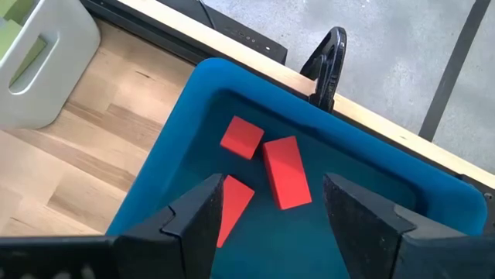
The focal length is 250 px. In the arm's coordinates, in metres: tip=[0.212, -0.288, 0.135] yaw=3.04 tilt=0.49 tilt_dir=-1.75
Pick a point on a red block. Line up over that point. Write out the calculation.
Red block: at (281, 150)
Going straight down, the gripper lands at: (257, 176)
Gap right in the image ≈ 0.020 m
Gap up in the image ≈ 0.024 m
Image right, in the arm's axes = (cos(yaw), sin(yaw)) = (cos(3.04), sin(3.04)) = (-0.995, 0.101)
Image up, in the arm's axes = (-sin(yaw), cos(yaw)) = (-0.101, -0.995)
Move = gap right · image right + gap up · image up = 0.020 · (-0.995, 0.101) + 0.024 · (-0.101, -0.995) = (-0.022, -0.022) m
Goal = tip + move = (0.212, -0.288) + (-0.022, -0.022) = (0.190, -0.310) m
Distance to move = √((-0.022)² + (-0.022)²) = 0.031 m
Lined up before moving (within 0.02 m)? 0.031 ≥ 0.02, so no
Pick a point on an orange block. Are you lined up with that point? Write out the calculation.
Orange block: at (237, 193)
Going straight down, the gripper lands at: (257, 176)
Gap right in the image ≈ -0.019 m
Gap up in the image ≈ -0.015 m
Image right, in the arm's axes = (cos(yaw), sin(yaw)) = (cos(3.04), sin(3.04)) = (-0.995, 0.101)
Image up, in the arm's axes = (-sin(yaw), cos(yaw)) = (-0.101, -0.995)
Move = gap right · image right + gap up · image up = -0.019 · (-0.995, 0.101) + (-0.015) · (-0.101, -0.995) = (0.020, 0.013) m
Goal = tip + move = (0.212, -0.288) + (0.020, 0.013) = (0.232, -0.275) m
Distance to move = √(0.020² + 0.013²) = 0.024 m
Lined up (within 0.02 m)? 0.024 ≥ 0.02, so no
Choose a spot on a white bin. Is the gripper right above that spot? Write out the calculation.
White bin: at (59, 22)
Going straight down, the gripper lands at: (257, 176)
Gap right in the image ≈ -0.161 m
Gap up in the image ≈ 0.122 m
Image right, in the arm's axes = (cos(yaw), sin(yaw)) = (cos(3.04), sin(3.04)) = (-0.995, 0.101)
Image up, in the arm's axes = (-sin(yaw), cos(yaw)) = (-0.101, -0.995)
Move = gap right · image right + gap up · image up = -0.161 · (-0.995, 0.101) + 0.122 · (-0.101, -0.995) = (0.148, -0.138) m
Goal = tip + move = (0.212, -0.288) + (0.148, -0.138) = (0.360, -0.426) m
Distance to move = √(0.148² + (-0.138)²) = 0.202 m
Lined up (within 0.02 m)? 0.202 ≥ 0.02, so no
